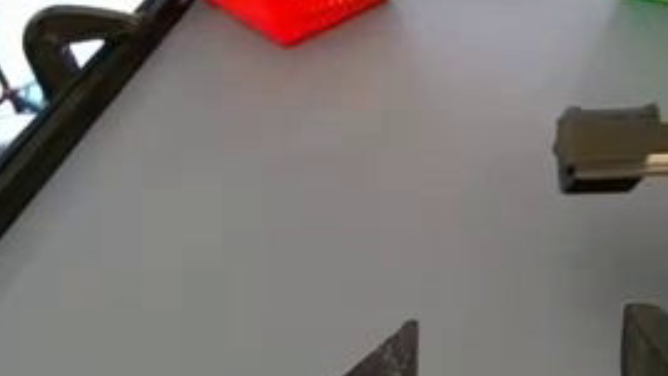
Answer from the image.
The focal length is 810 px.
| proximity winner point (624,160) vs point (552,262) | point (624,160) |
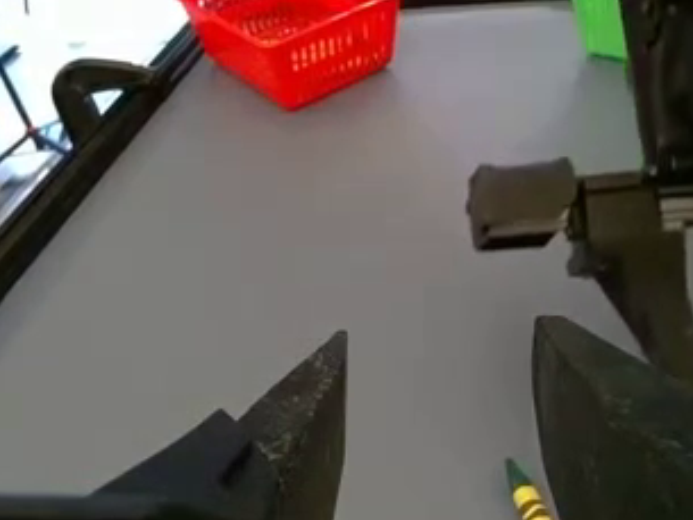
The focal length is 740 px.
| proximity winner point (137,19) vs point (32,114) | point (32,114) |
